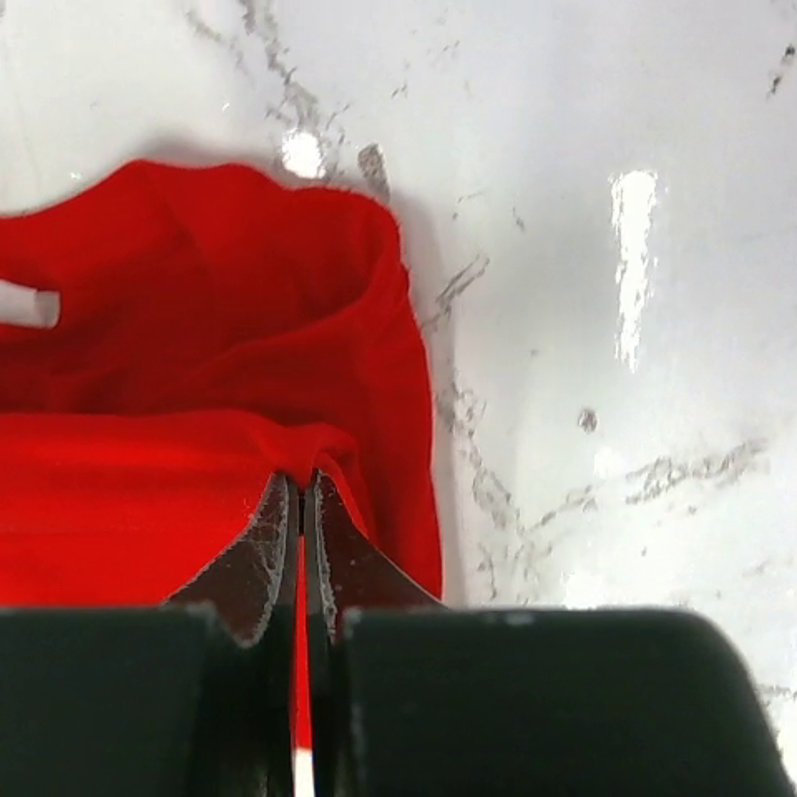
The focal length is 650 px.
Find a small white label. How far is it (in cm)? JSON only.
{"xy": [19, 306], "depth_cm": 23.1}
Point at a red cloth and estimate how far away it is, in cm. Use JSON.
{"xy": [73, 464], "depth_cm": 20.6}
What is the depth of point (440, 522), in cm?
22.4
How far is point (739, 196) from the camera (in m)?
0.154
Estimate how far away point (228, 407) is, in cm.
21.0
